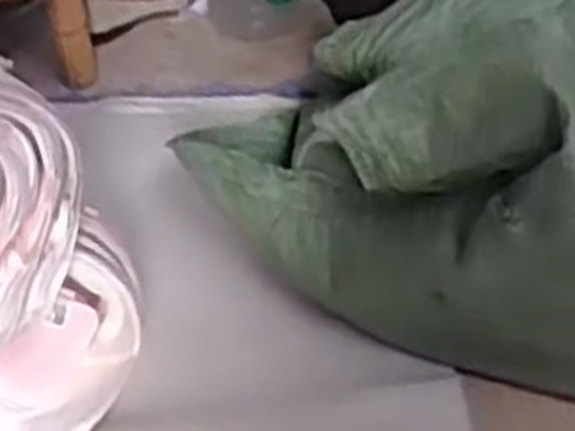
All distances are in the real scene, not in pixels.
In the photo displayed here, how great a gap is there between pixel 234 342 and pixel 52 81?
1.973ft

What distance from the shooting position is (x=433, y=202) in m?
1.176

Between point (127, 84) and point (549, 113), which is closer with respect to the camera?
point (549, 113)

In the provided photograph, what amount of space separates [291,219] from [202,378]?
19.1 cm

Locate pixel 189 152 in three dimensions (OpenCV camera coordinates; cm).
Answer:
(-10.6, -6.8, 132.3)

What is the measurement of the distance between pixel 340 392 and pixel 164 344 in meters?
0.171

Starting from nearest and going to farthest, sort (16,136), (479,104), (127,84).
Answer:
1. (16,136)
2. (479,104)
3. (127,84)

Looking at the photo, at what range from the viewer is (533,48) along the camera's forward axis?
3.427 ft

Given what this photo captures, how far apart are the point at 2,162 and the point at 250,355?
0.329 m

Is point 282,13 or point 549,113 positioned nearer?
point 549,113

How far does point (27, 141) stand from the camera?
3.239 feet

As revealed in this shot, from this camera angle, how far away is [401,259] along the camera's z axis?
120.2 cm

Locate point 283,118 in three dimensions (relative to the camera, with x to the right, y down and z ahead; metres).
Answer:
(-0.005, -0.118, 1.493)

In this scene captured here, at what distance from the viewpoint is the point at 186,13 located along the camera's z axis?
1.795 metres

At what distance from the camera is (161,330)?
1165mm

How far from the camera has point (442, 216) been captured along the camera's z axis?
46.60 inches

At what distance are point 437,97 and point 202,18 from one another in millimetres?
821

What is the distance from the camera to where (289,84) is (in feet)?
5.478

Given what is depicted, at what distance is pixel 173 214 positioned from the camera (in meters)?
1.285

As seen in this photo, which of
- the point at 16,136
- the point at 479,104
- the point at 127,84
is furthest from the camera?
the point at 127,84

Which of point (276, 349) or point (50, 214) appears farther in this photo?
point (276, 349)

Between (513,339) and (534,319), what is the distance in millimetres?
37

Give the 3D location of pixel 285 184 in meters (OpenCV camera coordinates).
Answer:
(-0.002, -0.032, 1.250)
